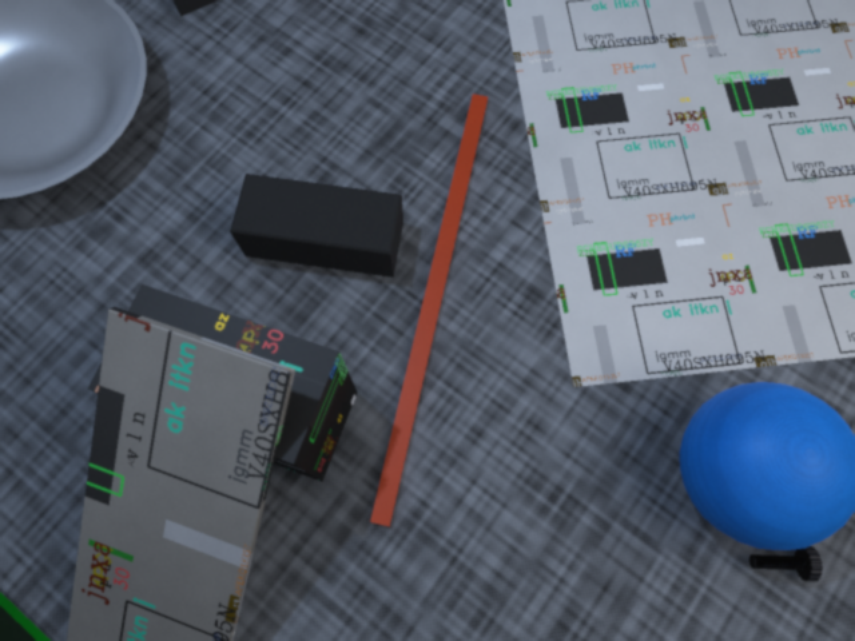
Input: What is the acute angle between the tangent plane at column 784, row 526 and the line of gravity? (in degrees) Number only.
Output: 38
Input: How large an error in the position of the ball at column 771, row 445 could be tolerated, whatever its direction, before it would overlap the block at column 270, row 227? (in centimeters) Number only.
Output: 14.9
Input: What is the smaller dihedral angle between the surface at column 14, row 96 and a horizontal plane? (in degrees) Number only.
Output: 0
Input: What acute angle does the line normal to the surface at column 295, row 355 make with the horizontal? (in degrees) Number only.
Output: 90
